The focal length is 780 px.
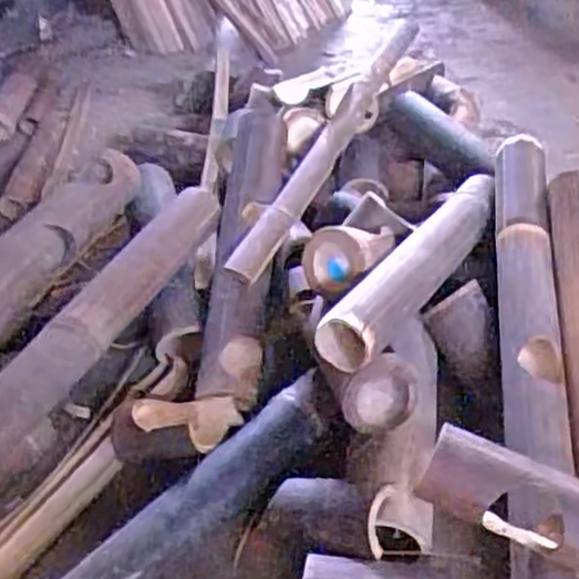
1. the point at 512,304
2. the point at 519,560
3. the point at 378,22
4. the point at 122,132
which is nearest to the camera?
the point at 519,560

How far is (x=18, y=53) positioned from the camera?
5.780 feet

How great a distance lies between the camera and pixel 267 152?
1235 mm

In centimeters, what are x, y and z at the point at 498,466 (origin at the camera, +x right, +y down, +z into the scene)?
(17.5, 14.8, 64.6)

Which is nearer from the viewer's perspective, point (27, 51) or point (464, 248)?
point (464, 248)

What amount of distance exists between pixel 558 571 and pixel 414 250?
33.6cm

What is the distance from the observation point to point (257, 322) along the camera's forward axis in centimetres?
94.0

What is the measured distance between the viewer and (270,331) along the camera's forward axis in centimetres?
93.8

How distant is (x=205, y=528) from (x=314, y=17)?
1.69 meters

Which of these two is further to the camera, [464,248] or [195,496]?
[464,248]

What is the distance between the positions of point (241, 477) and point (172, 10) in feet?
5.17

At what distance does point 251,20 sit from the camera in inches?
78.73

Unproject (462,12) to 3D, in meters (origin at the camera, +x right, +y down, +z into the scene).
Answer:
(0.443, -0.708, 2.017)

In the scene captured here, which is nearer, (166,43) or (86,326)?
(86,326)

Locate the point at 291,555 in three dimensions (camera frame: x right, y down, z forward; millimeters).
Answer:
(2, 249, 726)

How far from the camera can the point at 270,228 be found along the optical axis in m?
1.01

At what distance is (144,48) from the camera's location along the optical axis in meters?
2.07

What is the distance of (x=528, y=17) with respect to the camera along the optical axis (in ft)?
6.35

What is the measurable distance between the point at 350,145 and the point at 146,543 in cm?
66.7

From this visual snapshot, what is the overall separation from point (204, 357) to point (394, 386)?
27.9cm

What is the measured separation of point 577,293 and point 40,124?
1179 millimetres

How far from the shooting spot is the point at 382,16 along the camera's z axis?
2012 mm

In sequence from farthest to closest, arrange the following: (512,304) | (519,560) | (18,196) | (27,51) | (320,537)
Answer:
(27,51), (18,196), (512,304), (320,537), (519,560)
